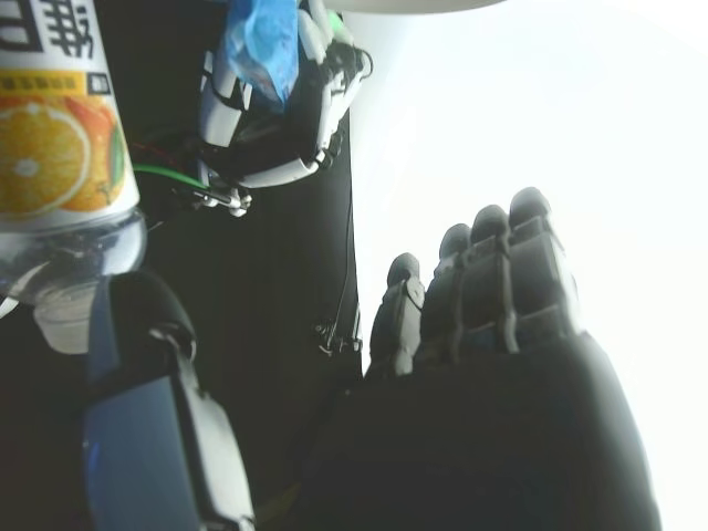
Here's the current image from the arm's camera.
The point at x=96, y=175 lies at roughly 11.8 centimeters from the camera.
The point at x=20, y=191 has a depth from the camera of 10.4 centimeters.
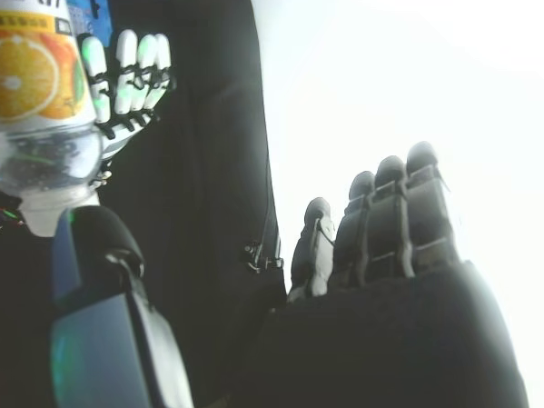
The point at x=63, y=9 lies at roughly 14.1 centimeters from the camera.
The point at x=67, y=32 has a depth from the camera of 14.4 centimeters.
